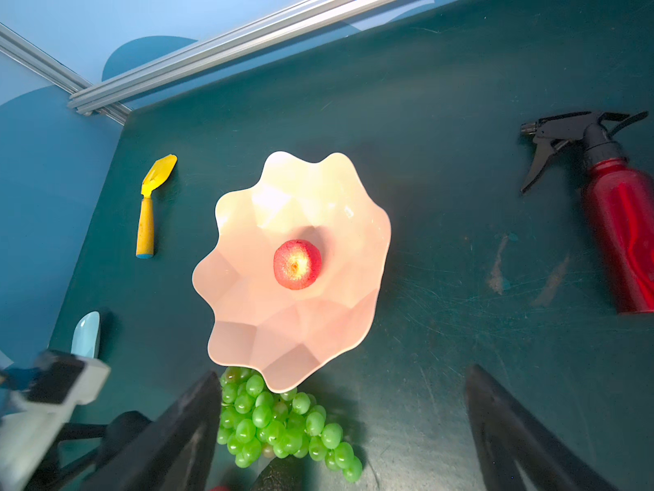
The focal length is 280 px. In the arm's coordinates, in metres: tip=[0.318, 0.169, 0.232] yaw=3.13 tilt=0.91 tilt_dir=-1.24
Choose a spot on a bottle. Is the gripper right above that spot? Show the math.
Bottle: pixel (652, 280)
Spot straight below the gripper: (417, 362)
Offset right in the picture ≈ 0.179 m
Offset up in the picture ≈ 0.054 m
Picture right, in the arm's axes = (cos(yaw), sin(yaw)) = (cos(3.13), sin(3.13)) = (-1.000, 0.012)
Picture up, in the arm's axes = (-sin(yaw), cos(yaw)) = (-0.012, -1.000)
Move = offset right × picture right + offset up × picture up = 0.179 × (-1.000, 0.012) + 0.054 × (-0.012, -1.000) = (-0.180, -0.052) m
Goal = tip + move = (0.318, 0.169) + (-0.180, -0.052) = (0.138, 0.117) m
Length of the move = √((-0.180)² + (-0.052)²) = 0.187 m
Lined up (within 0.02 m)? 0.187 ≥ 0.02, so no
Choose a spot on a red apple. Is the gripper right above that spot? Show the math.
Red apple: pixel (298, 256)
Spot straight below the gripper: (417, 362)
Offset right in the picture ≈ -0.117 m
Offset up in the picture ≈ 0.108 m
Picture right, in the arm's axes = (cos(yaw), sin(yaw)) = (cos(3.13), sin(3.13)) = (-1.000, 0.012)
Picture up, in the arm's axes = (-sin(yaw), cos(yaw)) = (-0.012, -1.000)
Move = offset right × picture right + offset up × picture up = -0.117 × (-1.000, 0.012) + 0.108 × (-0.012, -1.000) = (0.116, -0.109) m
Goal = tip + move = (0.318, 0.169) + (0.116, -0.109) = (0.434, 0.060) m
Length of the move = √(0.116² + (-0.109)²) = 0.159 m
Lined up (within 0.02 m)? 0.159 ≥ 0.02, so no
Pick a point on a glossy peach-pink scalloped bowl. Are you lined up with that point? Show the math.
Glossy peach-pink scalloped bowl: pixel (281, 331)
Spot straight below the gripper: (417, 362)
Offset right in the picture ≈ -0.153 m
Offset up in the picture ≈ 0.032 m
Picture right, in the arm's axes = (cos(yaw), sin(yaw)) = (cos(3.13), sin(3.13)) = (-1.000, 0.012)
Picture up, in the arm's axes = (-sin(yaw), cos(yaw)) = (-0.012, -1.000)
Move = offset right × picture right + offset up × picture up = -0.153 × (-1.000, 0.012) + 0.032 × (-0.012, -1.000) = (0.153, -0.034) m
Goal = tip + move = (0.318, 0.169) + (0.153, -0.034) = (0.471, 0.135) m
Length of the move = √(0.153² + (-0.034)²) = 0.157 m
Lined up (within 0.02 m)? 0.157 ≥ 0.02, so no
